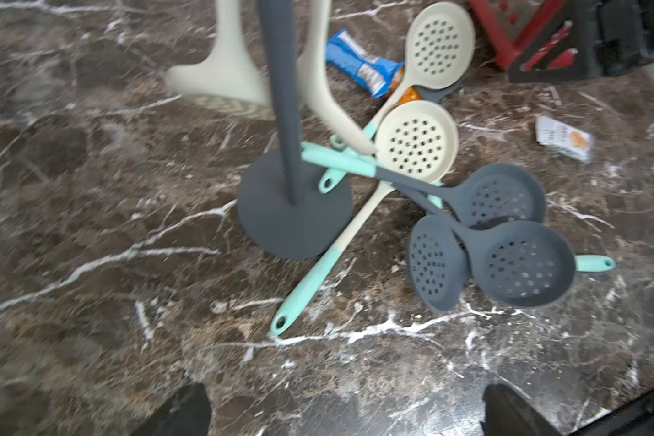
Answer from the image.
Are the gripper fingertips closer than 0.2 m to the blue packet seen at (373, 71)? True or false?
False
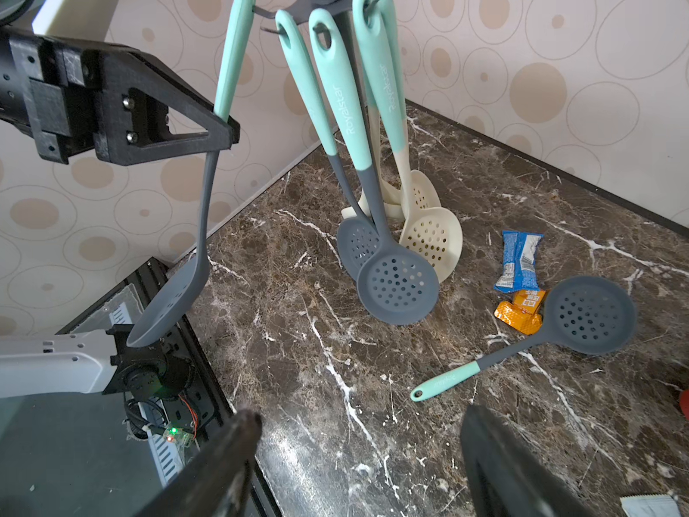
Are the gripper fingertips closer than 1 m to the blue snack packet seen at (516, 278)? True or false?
True
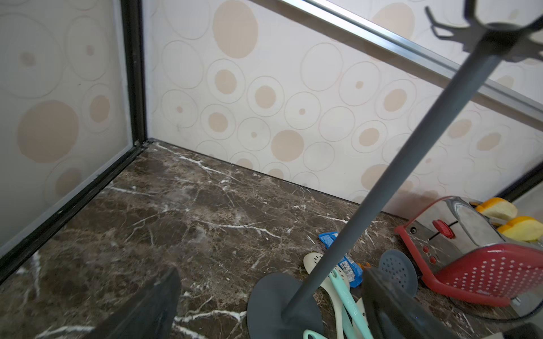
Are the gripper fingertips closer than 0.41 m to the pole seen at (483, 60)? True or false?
True
